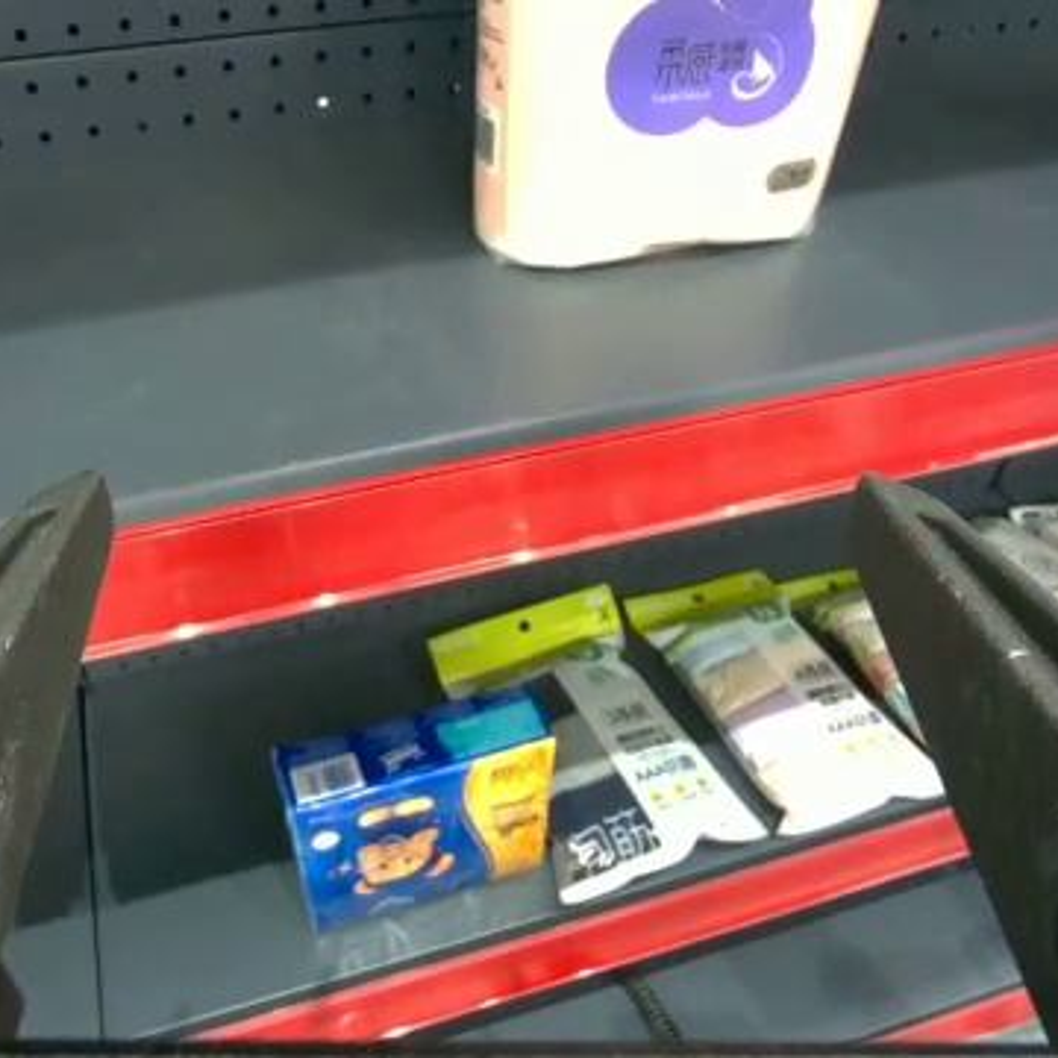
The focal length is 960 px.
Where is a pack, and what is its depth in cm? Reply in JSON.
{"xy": [645, 803], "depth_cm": 65.0}
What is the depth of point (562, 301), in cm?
39.7
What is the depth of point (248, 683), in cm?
78.6
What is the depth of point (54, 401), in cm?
35.3
